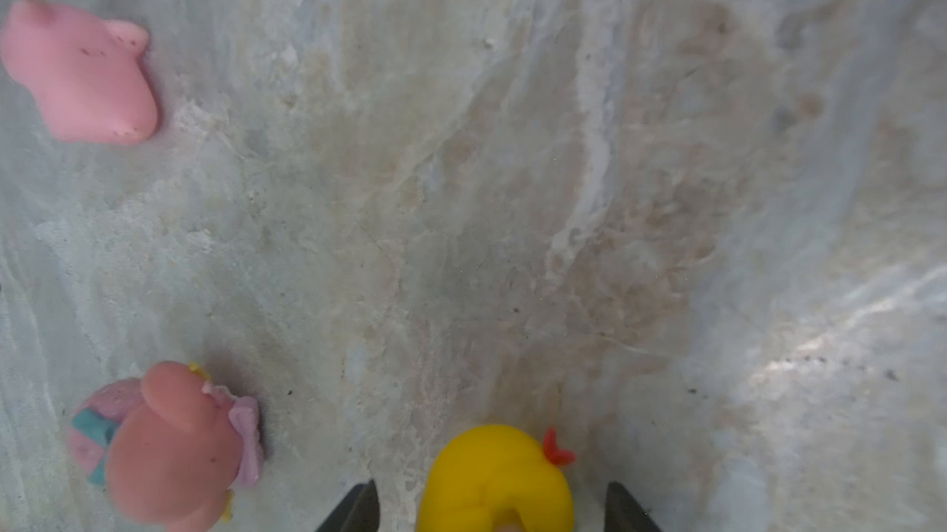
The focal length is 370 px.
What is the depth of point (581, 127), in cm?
8.8
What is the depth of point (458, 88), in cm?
9.7
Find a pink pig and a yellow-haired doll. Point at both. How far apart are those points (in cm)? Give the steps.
Pink pig: pixel (71, 53), depth ≈ 11.8 cm
Yellow-haired doll: pixel (498, 506), depth ≈ 7.6 cm
Offset across the image ≈ 17.5 cm
Depth offset = 11.8 - 7.6 = 4.2 cm
Straight-line distance = √(offset across the image² + depth offset²) = √(17.5² + 4.2²) = 18.0 cm
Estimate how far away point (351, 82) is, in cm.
10.8
